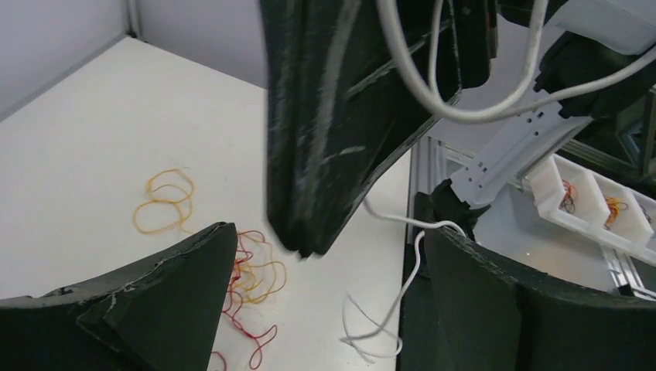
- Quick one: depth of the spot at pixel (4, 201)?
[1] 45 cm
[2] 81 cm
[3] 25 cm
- 1
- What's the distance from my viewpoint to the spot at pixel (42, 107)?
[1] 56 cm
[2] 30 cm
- 1
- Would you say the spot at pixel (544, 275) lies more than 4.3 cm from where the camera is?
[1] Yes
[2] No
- 1
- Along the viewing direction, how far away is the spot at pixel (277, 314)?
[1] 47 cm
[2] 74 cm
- 1
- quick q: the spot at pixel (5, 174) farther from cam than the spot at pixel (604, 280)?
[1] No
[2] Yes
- 1
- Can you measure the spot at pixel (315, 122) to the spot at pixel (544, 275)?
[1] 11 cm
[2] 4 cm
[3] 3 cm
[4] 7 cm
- 4
